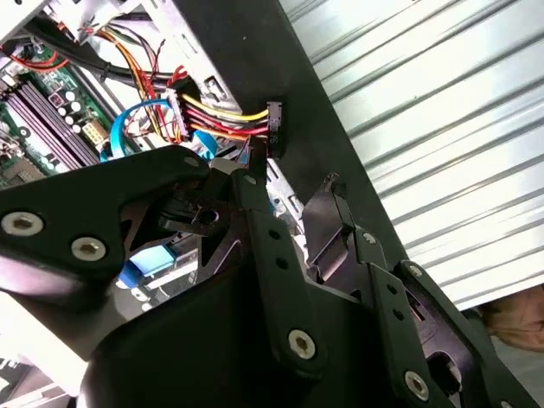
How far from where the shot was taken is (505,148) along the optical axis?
0.34 metres

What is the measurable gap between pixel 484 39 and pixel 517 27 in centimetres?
2.5

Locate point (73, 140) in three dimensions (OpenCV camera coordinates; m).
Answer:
(-0.188, -0.060, 0.320)

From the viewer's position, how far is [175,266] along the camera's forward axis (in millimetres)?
229

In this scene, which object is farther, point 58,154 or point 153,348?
point 58,154

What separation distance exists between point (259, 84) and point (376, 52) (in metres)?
0.20

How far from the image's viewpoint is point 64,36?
22.8 cm

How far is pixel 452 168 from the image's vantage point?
34.9cm

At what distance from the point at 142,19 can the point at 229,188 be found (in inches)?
9.66

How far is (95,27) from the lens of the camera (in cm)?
23.8

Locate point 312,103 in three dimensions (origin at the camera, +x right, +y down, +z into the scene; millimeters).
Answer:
(18, -44, 149)

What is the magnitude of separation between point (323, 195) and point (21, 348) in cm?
11.3

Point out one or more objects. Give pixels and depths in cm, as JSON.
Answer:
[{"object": "power plug", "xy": [270, 128], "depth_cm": 14.4}]

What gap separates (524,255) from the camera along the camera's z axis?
0.40 meters

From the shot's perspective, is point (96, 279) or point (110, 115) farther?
point (110, 115)

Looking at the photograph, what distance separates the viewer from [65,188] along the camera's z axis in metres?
0.07

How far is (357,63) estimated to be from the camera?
30.0cm
